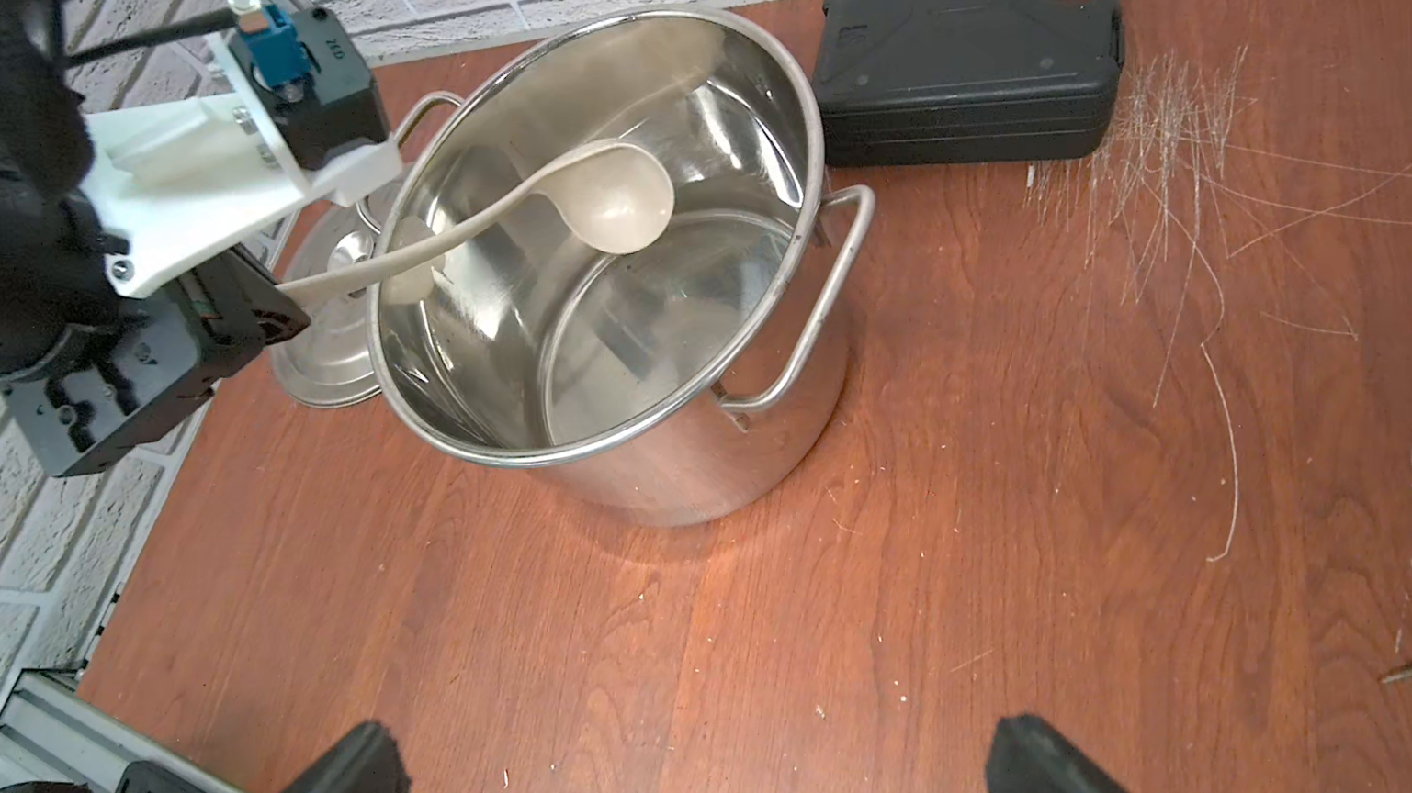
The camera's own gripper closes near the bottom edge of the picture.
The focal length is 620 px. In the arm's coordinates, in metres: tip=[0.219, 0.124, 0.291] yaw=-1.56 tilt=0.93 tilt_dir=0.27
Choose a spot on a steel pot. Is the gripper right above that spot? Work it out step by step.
Steel pot: at (708, 457)
Where the gripper would land: (868, 721)
Error right in the picture: about -0.060 m
Error up in the picture: about 0.114 m
Picture right, in the arm's axes = (cos(yaw), sin(yaw)) = (cos(-1.56), sin(-1.56)) = (0.011, -1.000)
Picture up, in the arm's axes = (-sin(yaw), cos(yaw)) = (1.000, 0.011)
Move = error right * picture right + error up * picture up = -0.060 * (0.011, -1.000) + 0.114 * (1.000, 0.011) = (0.113, 0.061) m
New position = tip + move = (0.219, 0.124) + (0.113, 0.061) = (0.332, 0.185) m
Distance to move = sqrt(0.113^2 + 0.061^2) = 0.128 m
Lined up (within 0.02 m)? 0.128 >= 0.02, so no
